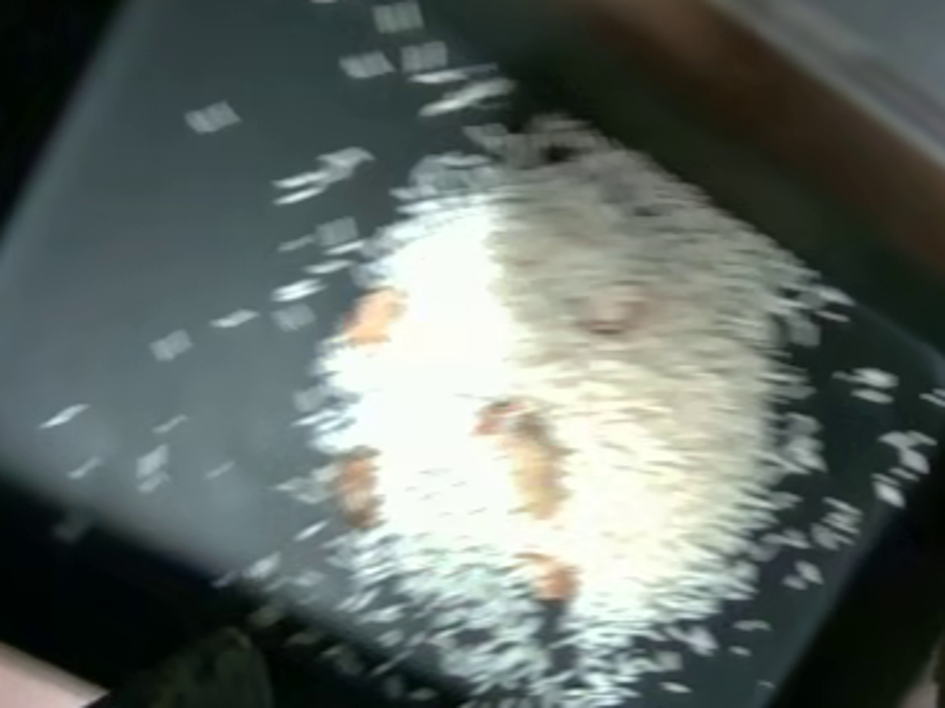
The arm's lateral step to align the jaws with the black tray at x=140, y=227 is 11.6 centimeters to the left.
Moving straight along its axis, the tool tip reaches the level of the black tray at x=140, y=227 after 13.6 centimeters.
